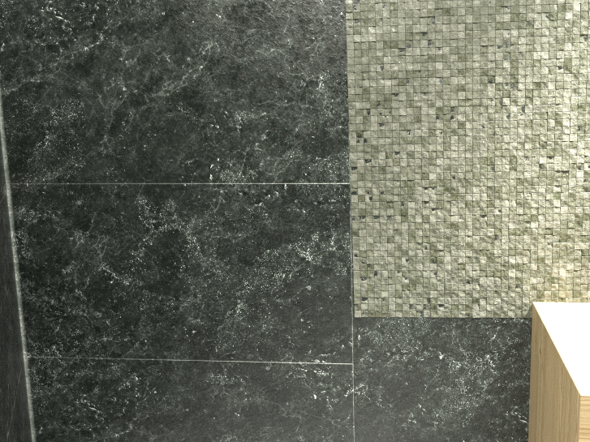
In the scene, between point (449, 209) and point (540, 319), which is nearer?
point (540, 319)

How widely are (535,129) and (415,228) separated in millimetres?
434

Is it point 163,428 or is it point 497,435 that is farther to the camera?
point 163,428

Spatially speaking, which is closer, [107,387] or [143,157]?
[143,157]

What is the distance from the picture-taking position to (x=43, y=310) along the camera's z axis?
7.49ft

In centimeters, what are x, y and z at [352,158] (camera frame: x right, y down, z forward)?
(17, -18, 202)

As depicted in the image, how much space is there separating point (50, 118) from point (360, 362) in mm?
1173

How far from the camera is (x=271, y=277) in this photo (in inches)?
84.0

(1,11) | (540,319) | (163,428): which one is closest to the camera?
(540,319)

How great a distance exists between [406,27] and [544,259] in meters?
0.76

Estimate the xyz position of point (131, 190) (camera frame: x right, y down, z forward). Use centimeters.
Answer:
(-48, -9, 216)

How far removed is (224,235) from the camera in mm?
2135

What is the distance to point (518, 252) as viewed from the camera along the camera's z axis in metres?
1.99

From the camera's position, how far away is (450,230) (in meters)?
2.01

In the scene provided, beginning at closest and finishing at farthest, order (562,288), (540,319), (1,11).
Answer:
1. (540,319)
2. (562,288)
3. (1,11)

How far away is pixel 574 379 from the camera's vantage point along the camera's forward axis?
1.46 m

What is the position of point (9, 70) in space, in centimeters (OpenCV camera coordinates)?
(-83, -44, 216)

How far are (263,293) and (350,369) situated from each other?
0.35 metres

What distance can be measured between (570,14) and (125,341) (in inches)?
63.8

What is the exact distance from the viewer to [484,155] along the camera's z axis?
6.40 feet

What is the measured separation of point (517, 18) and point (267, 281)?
1035 millimetres

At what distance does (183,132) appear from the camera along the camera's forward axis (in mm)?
2099

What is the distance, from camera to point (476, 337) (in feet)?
6.74
